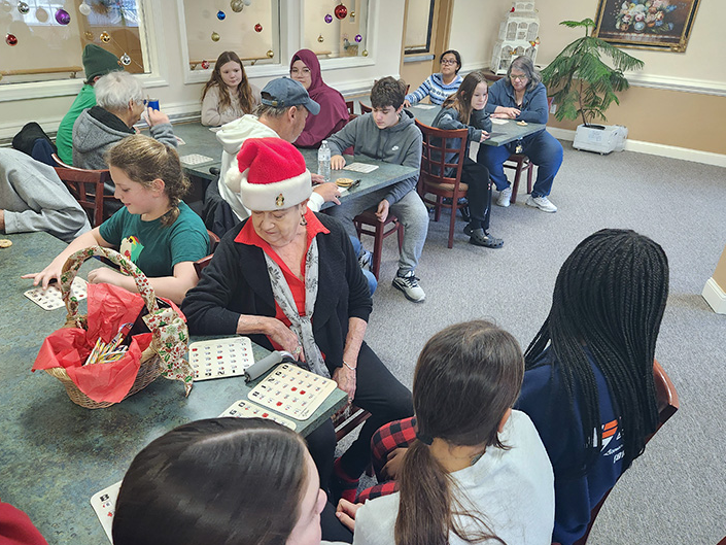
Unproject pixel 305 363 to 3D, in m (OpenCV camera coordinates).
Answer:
(-0.20, 0.31, 1.70)

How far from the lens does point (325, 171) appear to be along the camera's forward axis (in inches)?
120

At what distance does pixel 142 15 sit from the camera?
12.2 ft

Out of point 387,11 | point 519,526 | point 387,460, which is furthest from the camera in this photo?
point 387,11

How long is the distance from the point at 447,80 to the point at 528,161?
1272 millimetres

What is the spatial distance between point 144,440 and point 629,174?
20.9ft

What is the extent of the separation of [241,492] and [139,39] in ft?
13.4

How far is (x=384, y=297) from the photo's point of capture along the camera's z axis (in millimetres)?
3361

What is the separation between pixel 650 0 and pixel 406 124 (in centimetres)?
527

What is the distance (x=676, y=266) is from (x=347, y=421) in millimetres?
3241

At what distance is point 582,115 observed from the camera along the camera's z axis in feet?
23.5

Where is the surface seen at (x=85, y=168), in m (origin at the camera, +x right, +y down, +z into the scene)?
(-1.60, -0.60, 2.89)

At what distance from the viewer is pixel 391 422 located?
1.65m

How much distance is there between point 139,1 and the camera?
3.68 meters

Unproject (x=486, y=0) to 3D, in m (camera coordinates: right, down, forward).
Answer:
(1.75, -3.86, 7.36)

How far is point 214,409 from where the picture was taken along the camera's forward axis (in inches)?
47.1

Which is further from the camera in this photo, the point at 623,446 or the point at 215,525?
the point at 623,446

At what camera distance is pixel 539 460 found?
1047mm

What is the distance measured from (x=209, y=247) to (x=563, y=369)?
4.23 ft

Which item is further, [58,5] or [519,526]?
[58,5]

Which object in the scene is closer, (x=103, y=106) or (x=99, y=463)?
(x=99, y=463)

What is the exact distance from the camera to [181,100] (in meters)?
4.13

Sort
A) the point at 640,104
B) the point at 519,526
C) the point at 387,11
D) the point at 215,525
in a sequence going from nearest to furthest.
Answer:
the point at 215,525, the point at 519,526, the point at 387,11, the point at 640,104
